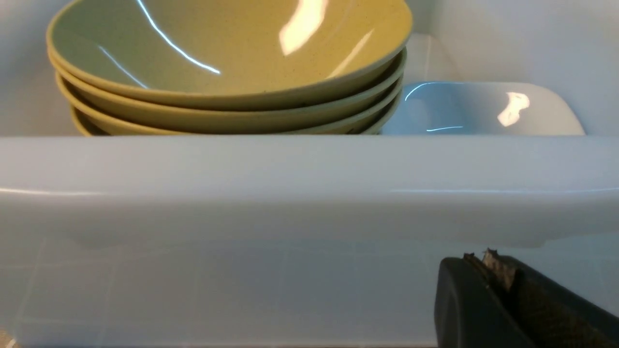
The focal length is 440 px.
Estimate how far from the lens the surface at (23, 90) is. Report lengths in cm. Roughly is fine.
Roughly 24 cm
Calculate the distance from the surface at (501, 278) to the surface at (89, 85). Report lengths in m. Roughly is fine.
Roughly 0.19 m
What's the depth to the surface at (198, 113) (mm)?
Roughly 203 mm
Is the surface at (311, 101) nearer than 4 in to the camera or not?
No
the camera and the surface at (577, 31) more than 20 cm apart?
Yes
